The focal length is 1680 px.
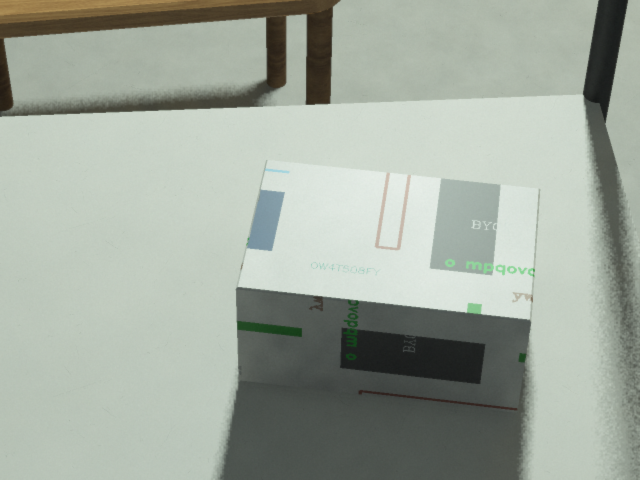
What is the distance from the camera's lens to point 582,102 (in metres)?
0.853

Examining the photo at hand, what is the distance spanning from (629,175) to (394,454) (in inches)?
62.97

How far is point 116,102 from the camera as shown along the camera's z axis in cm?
232.8

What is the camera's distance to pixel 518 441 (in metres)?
0.703

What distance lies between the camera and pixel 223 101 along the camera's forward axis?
2333 millimetres

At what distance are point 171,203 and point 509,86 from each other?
1613mm

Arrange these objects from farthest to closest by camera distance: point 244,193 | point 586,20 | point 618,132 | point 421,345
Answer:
1. point 586,20
2. point 618,132
3. point 244,193
4. point 421,345

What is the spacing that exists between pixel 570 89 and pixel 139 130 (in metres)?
1.597

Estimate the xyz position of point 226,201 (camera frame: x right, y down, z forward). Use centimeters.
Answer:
(-4.5, -1.8, 80.0)

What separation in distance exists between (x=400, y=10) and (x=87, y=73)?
0.471 m

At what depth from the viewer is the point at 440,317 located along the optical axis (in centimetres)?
67.6

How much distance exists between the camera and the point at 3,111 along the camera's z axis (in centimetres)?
231.1

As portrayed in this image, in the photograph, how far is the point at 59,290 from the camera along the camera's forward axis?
75.9 cm

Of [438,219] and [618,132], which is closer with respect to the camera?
[438,219]

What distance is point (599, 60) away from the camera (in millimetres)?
834

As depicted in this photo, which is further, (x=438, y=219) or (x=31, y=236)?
(x=31, y=236)

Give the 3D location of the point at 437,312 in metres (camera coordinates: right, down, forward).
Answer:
(0.047, 0.029, 0.674)
